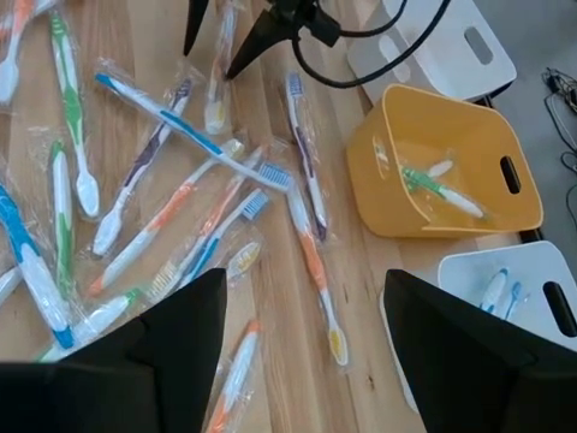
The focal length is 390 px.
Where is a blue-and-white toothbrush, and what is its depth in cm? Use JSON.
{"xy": [140, 98], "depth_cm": 31.9}
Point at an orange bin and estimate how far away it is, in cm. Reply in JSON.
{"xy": [422, 126], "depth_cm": 44.8}
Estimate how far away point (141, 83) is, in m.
0.344
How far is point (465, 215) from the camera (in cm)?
44.8
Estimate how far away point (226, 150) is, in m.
0.346
